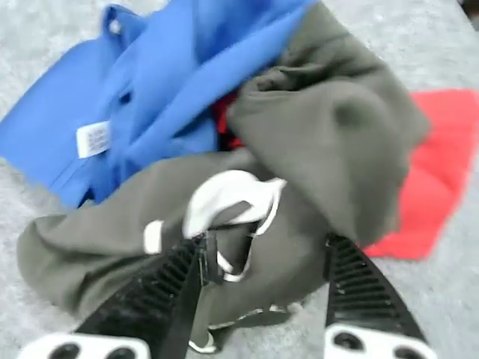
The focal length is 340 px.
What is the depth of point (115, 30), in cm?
17.5
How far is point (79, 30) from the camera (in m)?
0.212
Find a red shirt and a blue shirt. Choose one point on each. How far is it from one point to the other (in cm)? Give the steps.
Red shirt: at (438, 164), depth: about 22.1 cm
Blue shirt: at (150, 82), depth: about 15.1 cm
Gap across the image: about 17.3 cm
Depth gap = 22.1 - 15.1 = 7.0 cm
Distance = sqrt(gap across the image^2 + depth gap^2) = sqrt(17.3^2 + 7.0^2) = 18.7 cm
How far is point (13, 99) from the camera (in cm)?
20.3
